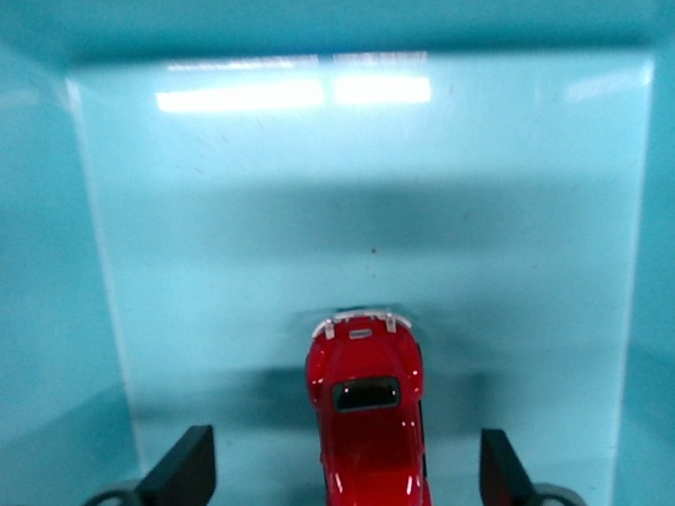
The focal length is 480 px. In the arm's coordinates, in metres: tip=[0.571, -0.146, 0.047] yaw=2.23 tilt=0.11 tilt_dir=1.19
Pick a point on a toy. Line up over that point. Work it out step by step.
Toy: pixel (346, 455)
Going straight down, the gripper lands at: (352, 436)
Error right in the image ≈ -0.002 m
Error up in the image ≈ -0.007 m
Image right, in the arm's axes = (cos(yaw), sin(yaw)) = (cos(2.23), sin(2.23)) = (-0.612, 0.790)
Image up, in the arm's axes = (-sin(yaw), cos(yaw)) = (-0.790, -0.612)
Move = error right × image right + error up × image up = -0.002 × (-0.612, 0.790) + (-0.007) × (-0.790, -0.612) = (0.007, 0.003) m
New position = tip + move = (0.571, -0.146) + (0.007, 0.003) = (0.578, -0.143) m
Distance to move = √(0.007² + 0.003²) = 0.008 m
Lined up before the move (within 0.02 m)? 0.008 < 0.02, so yes
